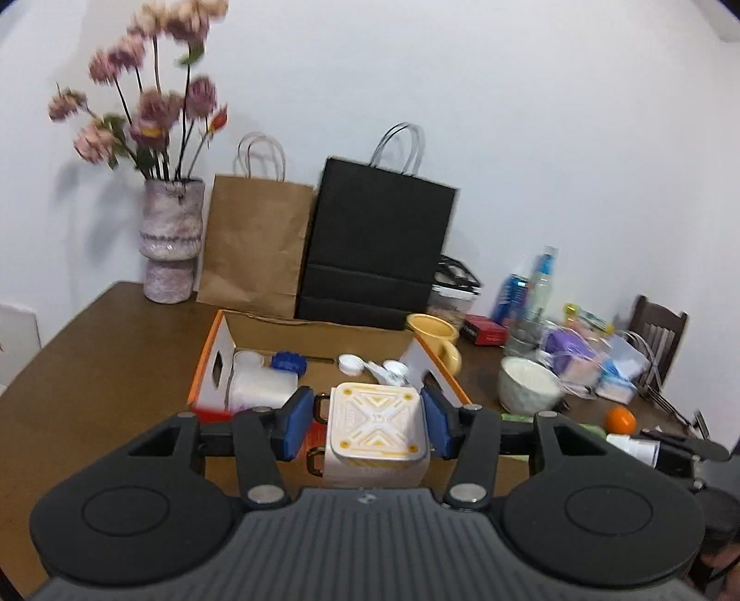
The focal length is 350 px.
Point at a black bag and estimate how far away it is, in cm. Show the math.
Position in the image: (379, 250)
Edge pixels: (315, 213), (444, 239)
Apparent span = √((444 − 315)² + (239 − 213)²) = 132 px
Actual span ≈ 25.0 cm
Distance from the camera = focal length × actual span / apparent span = 350 × 25.0 / 132 = 66.3 cm
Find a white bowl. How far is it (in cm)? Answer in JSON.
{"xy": [530, 386], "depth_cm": 54.2}
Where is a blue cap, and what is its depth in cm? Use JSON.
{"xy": [289, 361], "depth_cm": 50.0}
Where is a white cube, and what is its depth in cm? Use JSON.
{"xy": [376, 426], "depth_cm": 13.2}
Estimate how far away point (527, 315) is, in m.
0.822
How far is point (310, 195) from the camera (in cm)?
63.0
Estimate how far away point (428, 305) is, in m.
0.712
